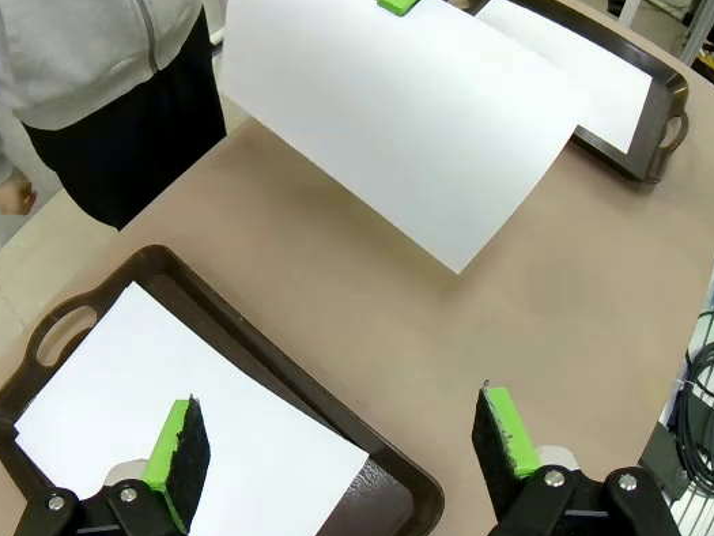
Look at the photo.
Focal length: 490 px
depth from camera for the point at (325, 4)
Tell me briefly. About 0.334 meters from the camera.
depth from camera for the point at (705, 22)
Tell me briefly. About 1.492 meters from the camera.
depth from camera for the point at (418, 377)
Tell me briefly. About 0.460 meters from the camera.
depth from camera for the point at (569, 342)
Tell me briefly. About 0.477 meters from the camera.
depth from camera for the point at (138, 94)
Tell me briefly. About 0.628 meters from the camera.
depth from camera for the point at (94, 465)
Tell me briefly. About 0.401 meters from the camera.
